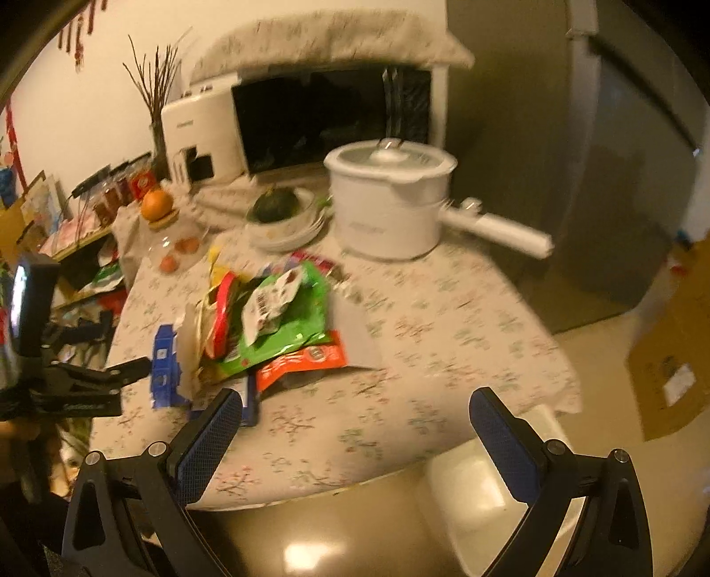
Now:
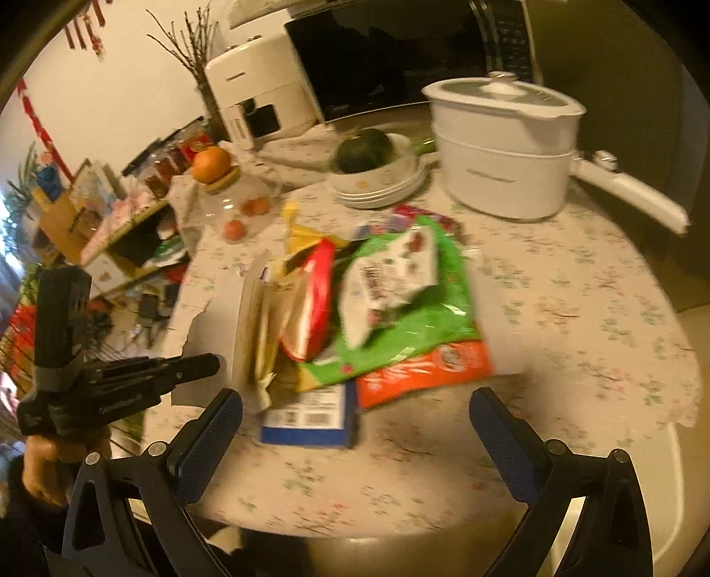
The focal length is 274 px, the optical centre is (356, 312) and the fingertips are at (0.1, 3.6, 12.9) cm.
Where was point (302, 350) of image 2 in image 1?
[213, 351]
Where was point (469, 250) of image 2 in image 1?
[341, 284]
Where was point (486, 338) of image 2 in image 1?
[342, 342]
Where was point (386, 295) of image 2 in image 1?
[268, 311]
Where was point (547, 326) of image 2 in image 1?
[404, 336]
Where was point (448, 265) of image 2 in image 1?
[316, 294]
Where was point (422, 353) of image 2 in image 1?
[295, 350]
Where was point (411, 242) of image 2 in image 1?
[288, 277]
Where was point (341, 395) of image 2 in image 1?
[244, 384]
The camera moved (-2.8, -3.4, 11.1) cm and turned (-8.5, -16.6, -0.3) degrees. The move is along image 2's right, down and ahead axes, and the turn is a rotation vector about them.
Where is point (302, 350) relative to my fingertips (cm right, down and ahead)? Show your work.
Match in image 1: (213, 351)
Lens distortion: too large to triangulate
Depth ≈ 22.5 cm
Right of the camera = (x - centre x) × depth / focal length = (302 - 356) × 22.5 / 274 = -4.4 cm
Down from the camera = (y - centre y) × depth / focal length = (350 - 312) × 22.5 / 274 = 3.1 cm
Offset = (right, down, depth) - fingertips = (-4.4, 3.1, 22.5) - (0.1, 3.6, 12.9) = (-4.5, -0.5, 9.6) cm
Between the fingers? no
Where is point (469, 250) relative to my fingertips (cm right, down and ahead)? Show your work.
Match in image 1: (341, 284)
Lens distortion: too large to triangulate
Depth ≈ 26.3 cm
Right of the camera ≈ 11.8 cm
Down from the camera ≈ -6.4 cm
Offset = (right, down, depth) - fingertips = (11.8, -6.4, 26.3) - (0.1, 3.6, 12.9) = (11.7, -10.0, 13.4) cm
Between the fingers? no
